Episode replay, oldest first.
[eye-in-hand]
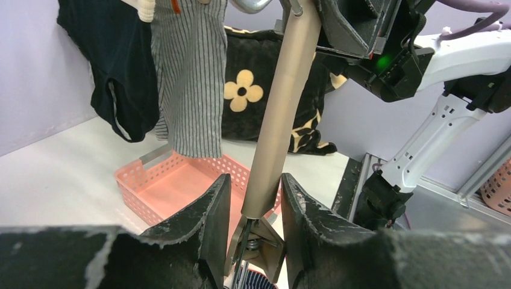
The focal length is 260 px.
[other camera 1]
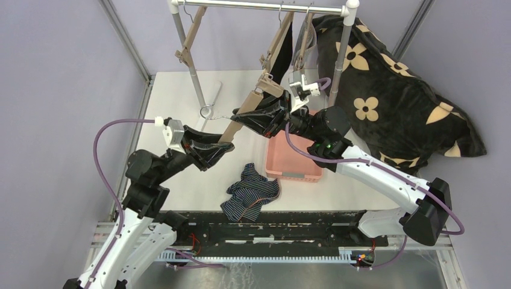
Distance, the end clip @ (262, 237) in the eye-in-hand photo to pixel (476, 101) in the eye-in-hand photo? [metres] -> 0.460
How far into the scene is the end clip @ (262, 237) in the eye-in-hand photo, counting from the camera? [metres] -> 0.127
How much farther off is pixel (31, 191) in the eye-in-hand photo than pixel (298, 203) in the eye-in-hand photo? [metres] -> 0.426
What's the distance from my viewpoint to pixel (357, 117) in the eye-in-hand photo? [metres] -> 0.828
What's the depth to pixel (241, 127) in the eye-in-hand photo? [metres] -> 0.738
